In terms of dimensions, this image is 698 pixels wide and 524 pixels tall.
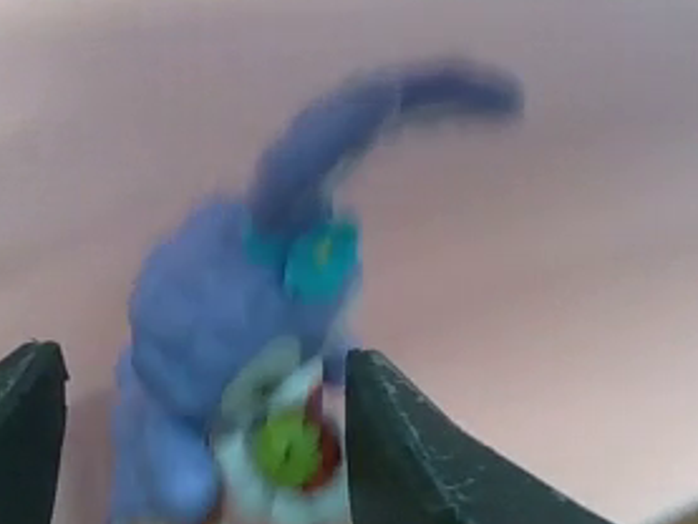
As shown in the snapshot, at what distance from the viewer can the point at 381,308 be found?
0.675 ft

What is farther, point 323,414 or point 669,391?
point 669,391

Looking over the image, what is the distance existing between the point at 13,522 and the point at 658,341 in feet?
0.52

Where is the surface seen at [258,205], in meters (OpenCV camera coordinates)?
(-0.013, -0.008, 0.134)

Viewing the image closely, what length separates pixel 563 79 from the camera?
27.6cm

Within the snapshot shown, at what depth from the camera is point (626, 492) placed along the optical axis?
201 millimetres

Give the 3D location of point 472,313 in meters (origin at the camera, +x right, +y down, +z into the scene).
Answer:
(0.026, 0.011, 0.214)

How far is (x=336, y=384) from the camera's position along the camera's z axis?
155 mm

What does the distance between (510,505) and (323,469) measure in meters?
0.06

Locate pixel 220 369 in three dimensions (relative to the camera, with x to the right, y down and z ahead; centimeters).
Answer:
(-1.8, 1.5, 13.5)

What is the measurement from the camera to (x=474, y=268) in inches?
8.73

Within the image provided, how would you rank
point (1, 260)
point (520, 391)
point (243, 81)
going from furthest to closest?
1. point (243, 81)
2. point (520, 391)
3. point (1, 260)

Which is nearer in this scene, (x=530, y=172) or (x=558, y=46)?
(x=530, y=172)

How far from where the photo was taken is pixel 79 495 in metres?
0.16

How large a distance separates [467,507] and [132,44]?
169 mm

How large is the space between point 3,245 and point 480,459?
11.5cm

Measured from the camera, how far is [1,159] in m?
0.19

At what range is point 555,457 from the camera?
19.9 centimetres

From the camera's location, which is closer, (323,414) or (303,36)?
(323,414)

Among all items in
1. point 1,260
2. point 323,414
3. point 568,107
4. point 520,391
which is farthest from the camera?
point 568,107

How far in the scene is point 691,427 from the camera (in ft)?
0.71

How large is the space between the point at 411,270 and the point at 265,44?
0.236 ft
